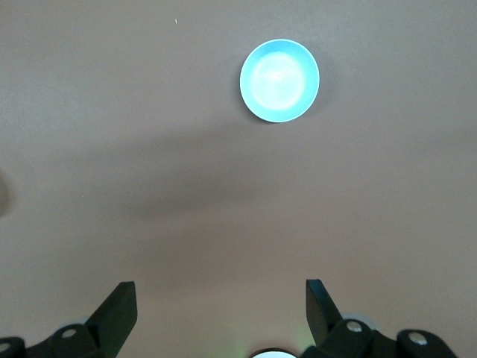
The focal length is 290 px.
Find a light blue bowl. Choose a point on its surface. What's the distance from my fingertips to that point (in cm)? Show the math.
Where the fingertips would meet: pixel (221, 285), depth: about 16.4 cm
Light blue bowl: pixel (280, 74), depth: about 46.1 cm
Ahead = object depth - fingertip depth = 46.1 - 16.4 = 29.7 cm
Right of the fingertips: about 7.5 cm
Down from the fingertips: about -23.0 cm
Total distance = sqrt(ahead^2 + right^2 + down^2) = sqrt(29.7^2 + 7.5^2 + (-23.0)^2) = 38.3 cm
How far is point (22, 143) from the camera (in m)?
0.515
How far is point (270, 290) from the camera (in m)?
0.592
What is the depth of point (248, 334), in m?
0.629
